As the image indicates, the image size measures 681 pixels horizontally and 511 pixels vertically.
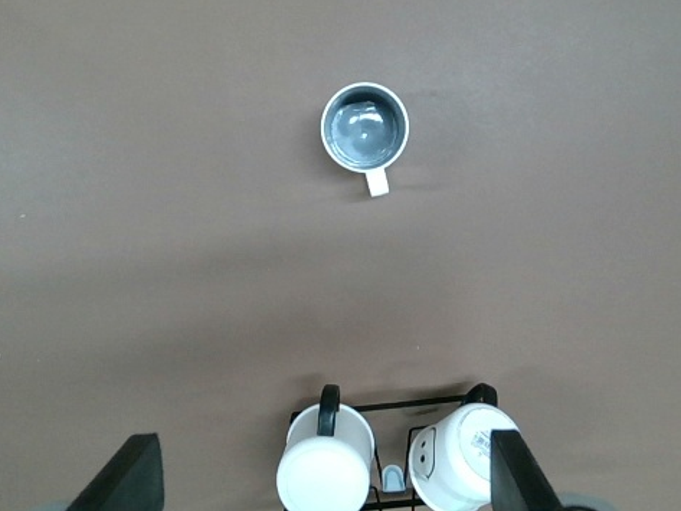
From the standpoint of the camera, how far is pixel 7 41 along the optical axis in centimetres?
60.7

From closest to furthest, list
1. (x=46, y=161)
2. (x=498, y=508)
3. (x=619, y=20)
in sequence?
(x=498, y=508), (x=619, y=20), (x=46, y=161)

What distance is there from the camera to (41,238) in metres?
0.648

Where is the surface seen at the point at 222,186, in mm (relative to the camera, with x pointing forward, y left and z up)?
(624, 131, 77)

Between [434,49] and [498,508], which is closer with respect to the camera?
[498,508]

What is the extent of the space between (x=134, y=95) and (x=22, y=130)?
13.4cm

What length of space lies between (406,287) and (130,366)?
1.113ft

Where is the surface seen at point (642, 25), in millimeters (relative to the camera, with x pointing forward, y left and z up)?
(563, -319, 243)

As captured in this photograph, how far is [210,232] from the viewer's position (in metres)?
0.634

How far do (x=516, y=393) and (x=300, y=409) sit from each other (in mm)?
255

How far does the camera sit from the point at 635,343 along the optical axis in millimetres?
629

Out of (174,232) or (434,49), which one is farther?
(174,232)

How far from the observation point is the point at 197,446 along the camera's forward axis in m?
0.687

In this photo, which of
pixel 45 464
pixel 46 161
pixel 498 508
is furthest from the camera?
pixel 45 464

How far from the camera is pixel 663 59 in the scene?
0.568 metres

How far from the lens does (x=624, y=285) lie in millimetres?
617

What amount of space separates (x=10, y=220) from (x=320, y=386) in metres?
0.403

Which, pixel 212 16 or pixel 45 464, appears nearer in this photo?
pixel 212 16

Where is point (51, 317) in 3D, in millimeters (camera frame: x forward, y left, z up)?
(665, 338, -72)

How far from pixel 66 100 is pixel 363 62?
32.8 cm

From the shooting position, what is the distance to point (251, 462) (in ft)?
2.253

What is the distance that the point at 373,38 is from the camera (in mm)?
586

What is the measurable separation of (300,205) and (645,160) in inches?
15.05
